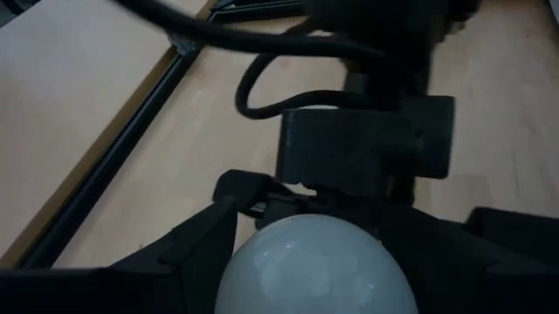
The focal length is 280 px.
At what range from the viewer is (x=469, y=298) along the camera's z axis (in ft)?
0.203

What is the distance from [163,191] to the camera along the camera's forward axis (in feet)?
0.896

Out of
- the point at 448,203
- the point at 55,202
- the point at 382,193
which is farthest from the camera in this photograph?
the point at 55,202

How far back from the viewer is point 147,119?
33.6 centimetres

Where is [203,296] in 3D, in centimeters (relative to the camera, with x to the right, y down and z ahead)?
(-2.0, 3.6, 7.3)

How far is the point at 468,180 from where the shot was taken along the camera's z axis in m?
0.220

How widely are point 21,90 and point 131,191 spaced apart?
331mm

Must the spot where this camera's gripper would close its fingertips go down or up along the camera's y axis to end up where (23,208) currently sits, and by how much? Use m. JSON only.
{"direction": "down", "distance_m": 0.032}

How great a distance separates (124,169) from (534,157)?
37.5 cm

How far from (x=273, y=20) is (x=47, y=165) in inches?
13.32

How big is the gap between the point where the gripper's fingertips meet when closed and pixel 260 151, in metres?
0.173

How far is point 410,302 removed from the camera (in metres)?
0.073

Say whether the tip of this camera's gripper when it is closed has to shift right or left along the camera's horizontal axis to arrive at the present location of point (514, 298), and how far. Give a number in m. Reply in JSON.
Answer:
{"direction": "right", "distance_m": 0.033}

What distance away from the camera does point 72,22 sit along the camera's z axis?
1.791ft

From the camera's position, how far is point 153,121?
0.337 meters

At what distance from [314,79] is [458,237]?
27.2cm

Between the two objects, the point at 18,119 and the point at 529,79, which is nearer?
the point at 529,79

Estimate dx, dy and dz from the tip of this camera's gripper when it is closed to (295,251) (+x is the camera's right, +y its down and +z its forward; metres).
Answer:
(-0.007, 0.005, -0.036)

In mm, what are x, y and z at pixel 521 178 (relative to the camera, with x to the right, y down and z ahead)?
(181, 15, 212)

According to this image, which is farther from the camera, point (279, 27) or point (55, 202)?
point (279, 27)

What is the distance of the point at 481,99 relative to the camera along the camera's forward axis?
256mm

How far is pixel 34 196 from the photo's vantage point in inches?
11.46

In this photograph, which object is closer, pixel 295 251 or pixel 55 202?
pixel 295 251

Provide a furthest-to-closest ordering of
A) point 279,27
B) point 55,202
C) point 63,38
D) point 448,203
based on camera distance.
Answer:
point 63,38 → point 279,27 → point 55,202 → point 448,203

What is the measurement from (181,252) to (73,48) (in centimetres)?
57.3

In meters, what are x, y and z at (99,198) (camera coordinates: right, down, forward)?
(-0.185, 0.040, 0.284)

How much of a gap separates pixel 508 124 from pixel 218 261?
0.269 m
